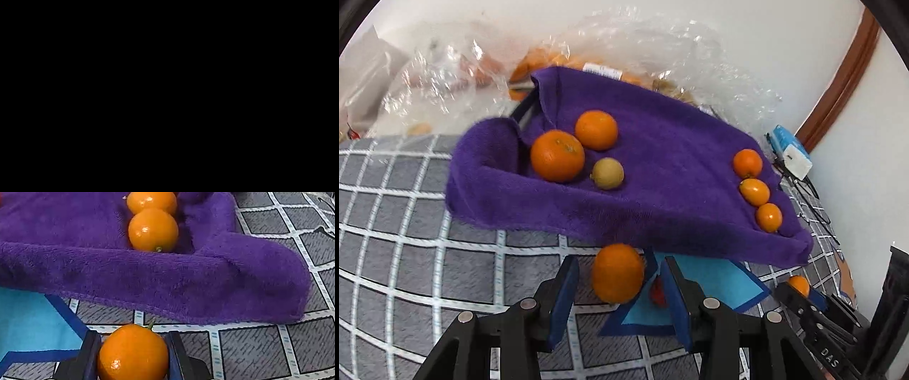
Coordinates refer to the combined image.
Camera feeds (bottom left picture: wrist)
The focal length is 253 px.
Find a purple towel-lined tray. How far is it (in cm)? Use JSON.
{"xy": [87, 257], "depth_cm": 13.5}
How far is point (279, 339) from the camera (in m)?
0.12
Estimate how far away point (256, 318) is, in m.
0.13
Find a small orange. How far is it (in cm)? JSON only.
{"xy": [133, 360], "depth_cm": 9.4}
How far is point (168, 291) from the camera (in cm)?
13.3
